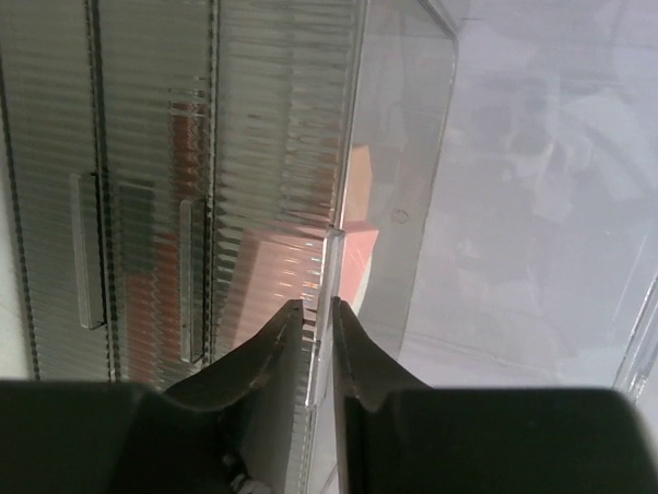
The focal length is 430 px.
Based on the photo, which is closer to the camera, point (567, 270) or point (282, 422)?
point (282, 422)

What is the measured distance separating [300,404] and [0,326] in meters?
0.15

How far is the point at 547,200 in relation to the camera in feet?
1.05

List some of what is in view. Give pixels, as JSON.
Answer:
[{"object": "thin clear drawer handle", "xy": [331, 263]}]

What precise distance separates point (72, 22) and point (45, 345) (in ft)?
0.50

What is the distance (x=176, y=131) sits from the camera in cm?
15.3

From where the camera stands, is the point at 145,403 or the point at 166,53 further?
the point at 166,53

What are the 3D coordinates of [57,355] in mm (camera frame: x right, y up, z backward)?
(-136, -55, -213)

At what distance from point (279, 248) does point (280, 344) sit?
0.193ft

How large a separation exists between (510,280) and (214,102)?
11.08 inches

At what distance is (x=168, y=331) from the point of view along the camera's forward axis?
182 millimetres

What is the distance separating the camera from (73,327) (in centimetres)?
20.2

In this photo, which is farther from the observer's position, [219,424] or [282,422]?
[282,422]

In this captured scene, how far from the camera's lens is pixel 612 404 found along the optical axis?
3.3cm

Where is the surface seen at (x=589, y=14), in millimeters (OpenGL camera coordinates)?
(180, 161, -295)

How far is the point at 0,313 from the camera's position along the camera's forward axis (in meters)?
0.20

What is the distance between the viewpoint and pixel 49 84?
16.5 cm

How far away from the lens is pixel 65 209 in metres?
0.18
